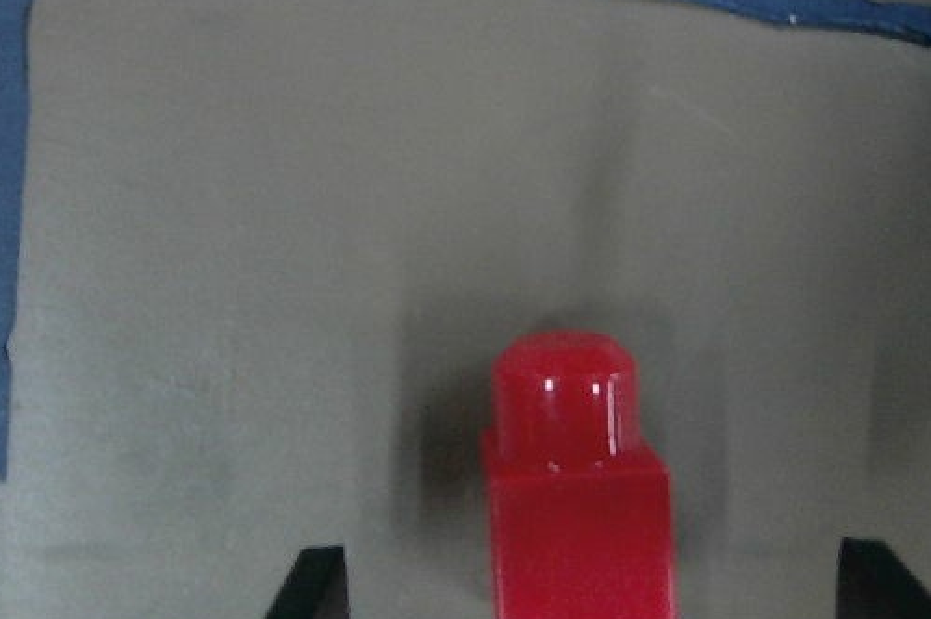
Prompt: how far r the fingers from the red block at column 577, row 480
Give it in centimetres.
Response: Close to 2.5 centimetres.

